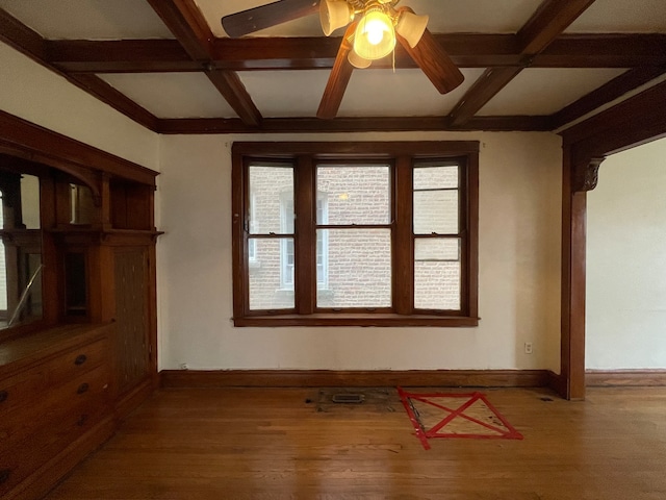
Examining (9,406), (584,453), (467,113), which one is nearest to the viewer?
(9,406)

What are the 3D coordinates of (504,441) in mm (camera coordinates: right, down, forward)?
(1158, 1292, 2176)

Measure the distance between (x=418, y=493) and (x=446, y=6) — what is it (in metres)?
2.50

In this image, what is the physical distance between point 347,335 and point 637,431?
7.22 ft

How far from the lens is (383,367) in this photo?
2982 millimetres

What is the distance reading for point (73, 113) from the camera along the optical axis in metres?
2.05

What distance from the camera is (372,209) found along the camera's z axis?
122 inches

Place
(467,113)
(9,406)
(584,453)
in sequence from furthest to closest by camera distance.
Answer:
(467,113), (584,453), (9,406)

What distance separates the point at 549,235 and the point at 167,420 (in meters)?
3.56

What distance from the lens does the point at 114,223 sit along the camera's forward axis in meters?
2.76

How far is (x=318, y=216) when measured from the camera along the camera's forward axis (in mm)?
3104

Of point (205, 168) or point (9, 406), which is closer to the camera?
point (9, 406)

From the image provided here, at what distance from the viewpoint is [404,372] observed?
297 cm

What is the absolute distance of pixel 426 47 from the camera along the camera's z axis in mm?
1346

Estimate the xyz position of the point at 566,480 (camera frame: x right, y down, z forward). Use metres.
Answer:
(1.34, 1.32, 1.84)

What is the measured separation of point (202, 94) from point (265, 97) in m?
0.47

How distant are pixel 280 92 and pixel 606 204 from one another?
301 cm

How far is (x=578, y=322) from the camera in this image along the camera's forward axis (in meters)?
2.72

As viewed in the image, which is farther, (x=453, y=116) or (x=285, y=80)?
(x=453, y=116)

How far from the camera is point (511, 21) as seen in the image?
65.4 inches

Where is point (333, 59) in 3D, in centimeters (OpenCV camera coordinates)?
(0, -107, 181)

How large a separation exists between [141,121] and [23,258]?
1.36m

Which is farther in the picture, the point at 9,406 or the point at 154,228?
the point at 154,228
